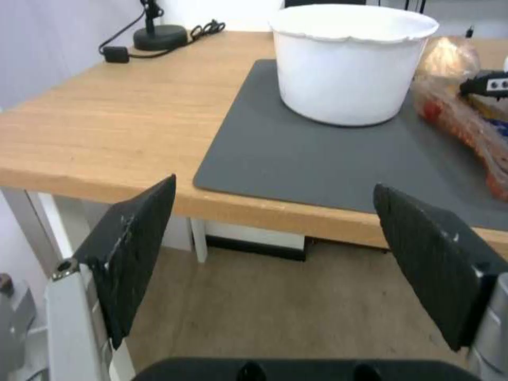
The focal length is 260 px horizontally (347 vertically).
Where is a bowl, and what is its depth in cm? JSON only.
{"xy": [350, 64], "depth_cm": 30.1}
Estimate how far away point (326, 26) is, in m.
0.463
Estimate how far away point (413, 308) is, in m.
1.049
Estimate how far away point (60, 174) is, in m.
0.297
